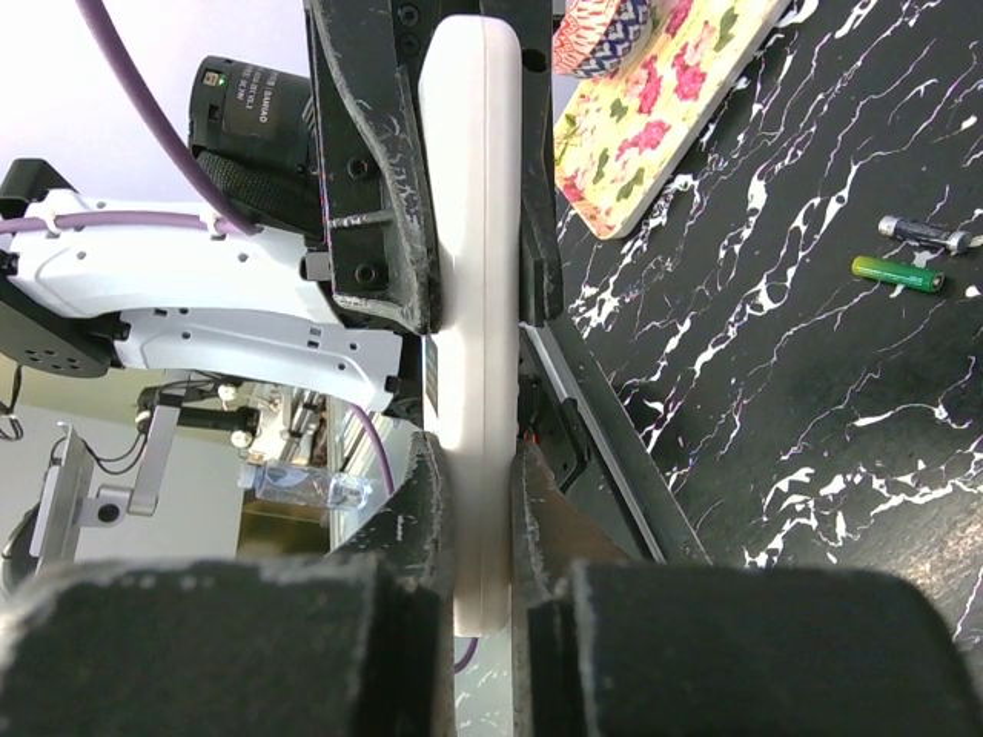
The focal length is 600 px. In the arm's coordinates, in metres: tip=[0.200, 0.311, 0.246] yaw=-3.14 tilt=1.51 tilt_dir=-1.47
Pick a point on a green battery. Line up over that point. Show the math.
Green battery: pixel (868, 267)
Going straight down, the gripper lands at: (958, 581)
Error right in the image: about 0.026 m, ignoring height (the point only appears left of the landing spot because of the viewpoint)
Error up in the image: about 0.153 m
Image right, in the arm's axes = (cos(yaw), sin(yaw)) = (cos(-3.14), sin(-3.14)) = (-1.000, -0.002)
Image up, in the arm's axes = (-sin(yaw), cos(yaw)) = (0.002, -1.000)
Move = error right * image right + error up * image up = 0.026 * (-1.000, -0.002) + 0.153 * (0.002, -1.000) = (-0.026, -0.153) m
New position = tip + move = (0.200, 0.311) + (-0.026, -0.153) = (0.174, 0.158) m
Distance to move = sqrt((-0.026)^2 + (-0.153)^2) = 0.155 m
Lined up to begin with (within 0.02 m)? 0.155 >= 0.02, so no
